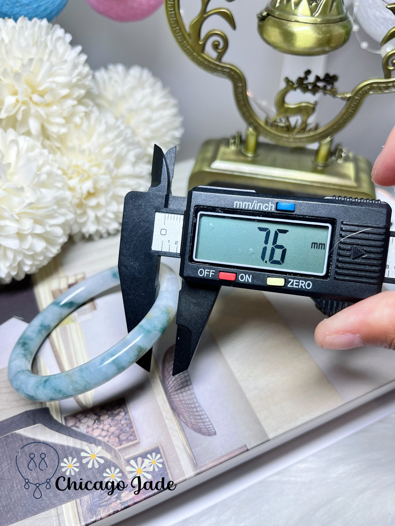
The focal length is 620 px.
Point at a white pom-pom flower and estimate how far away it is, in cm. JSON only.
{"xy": [101, 171], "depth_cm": 24.9}
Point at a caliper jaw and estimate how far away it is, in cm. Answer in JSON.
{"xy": [142, 242], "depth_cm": 21.1}
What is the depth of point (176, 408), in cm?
21.4
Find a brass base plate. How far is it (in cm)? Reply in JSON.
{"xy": [280, 170], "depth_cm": 27.2}
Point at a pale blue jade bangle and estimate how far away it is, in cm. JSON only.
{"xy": [101, 361], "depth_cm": 19.7}
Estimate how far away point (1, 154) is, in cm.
22.2
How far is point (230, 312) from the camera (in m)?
0.245
